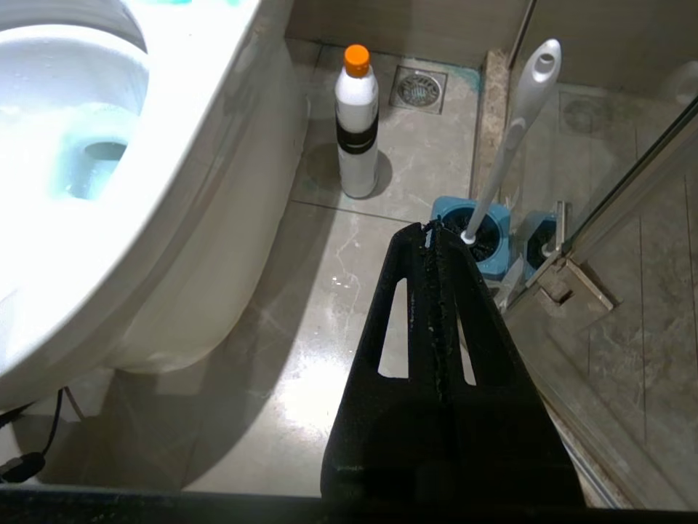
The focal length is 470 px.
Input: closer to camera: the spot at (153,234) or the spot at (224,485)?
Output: The nearer one is the spot at (153,234).
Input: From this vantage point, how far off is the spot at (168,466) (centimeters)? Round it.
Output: Depth: 66 centimetres.
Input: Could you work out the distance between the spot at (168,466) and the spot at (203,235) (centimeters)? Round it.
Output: roughly 34 centimetres
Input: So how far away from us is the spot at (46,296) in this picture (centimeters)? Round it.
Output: The depth is 33 centimetres.
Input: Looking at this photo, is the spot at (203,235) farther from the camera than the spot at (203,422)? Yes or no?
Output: no
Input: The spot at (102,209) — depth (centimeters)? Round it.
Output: That's 35 centimetres.
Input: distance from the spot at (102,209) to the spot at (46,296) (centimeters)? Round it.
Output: It comes to 7 centimetres.
